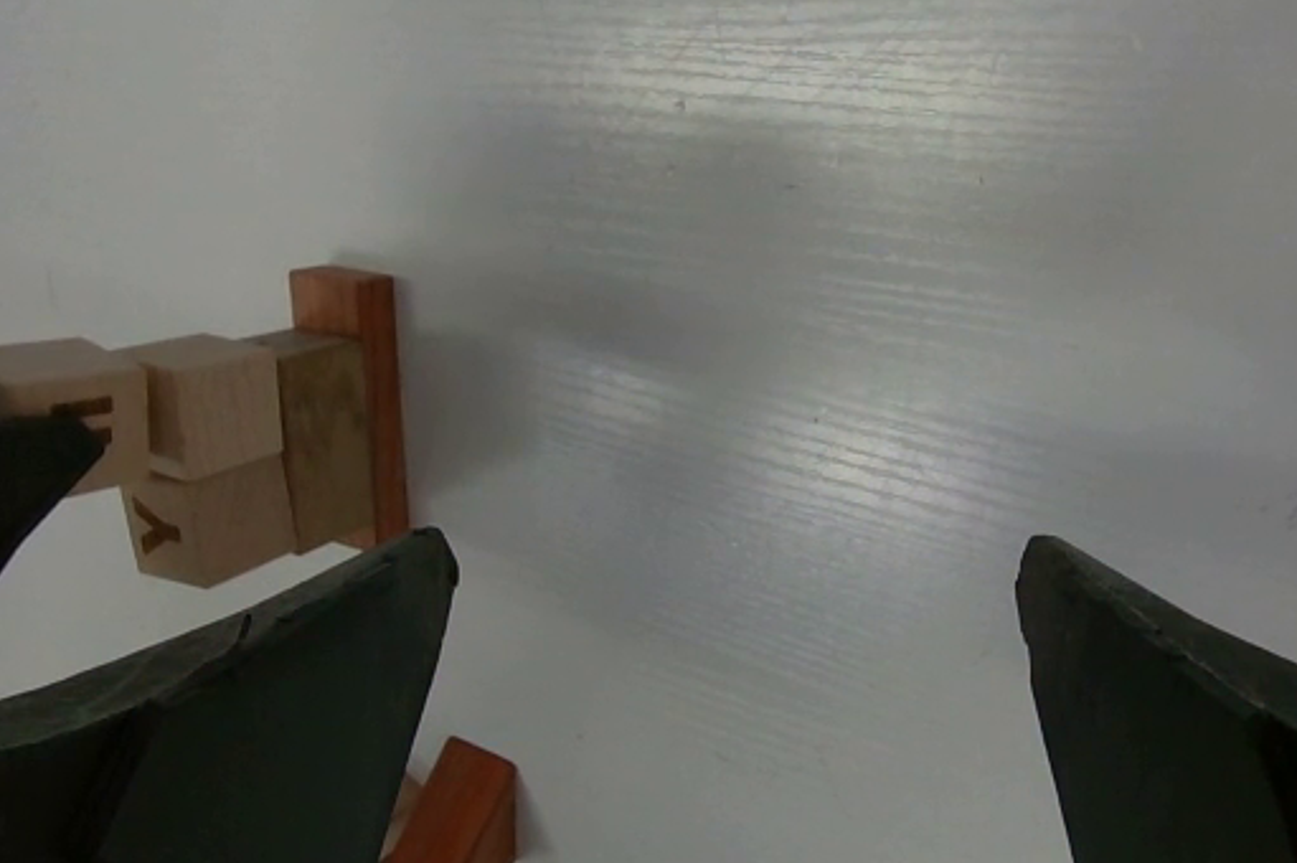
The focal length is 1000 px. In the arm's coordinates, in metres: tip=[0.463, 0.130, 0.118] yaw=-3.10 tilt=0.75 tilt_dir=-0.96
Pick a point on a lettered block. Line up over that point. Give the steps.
Lettered block: pixel (214, 387)
Where the gripper would land: (942, 408)
Error right in the image ≈ -0.173 m
Error up in the image ≈ 0.002 m
Image right, in the arm's axes = (cos(yaw), sin(yaw)) = (cos(-3.10), sin(-3.10)) = (-0.999, -0.042)
Image up, in the arm's axes = (-sin(yaw), cos(yaw)) = (0.042, -0.999)
Move = error right × image right + error up × image up = -0.173 × (-0.999, -0.042) + 0.002 × (0.042, -0.999) = (0.173, 0.005) m
Target = tip + move = (0.463, 0.130) + (0.173, 0.005) = (0.636, 0.135) m
Length of the move = √(0.173² + 0.005²) = 0.173 m
Lined up to begin with (within 0.02 m)? 0.173 ≥ 0.02, so no
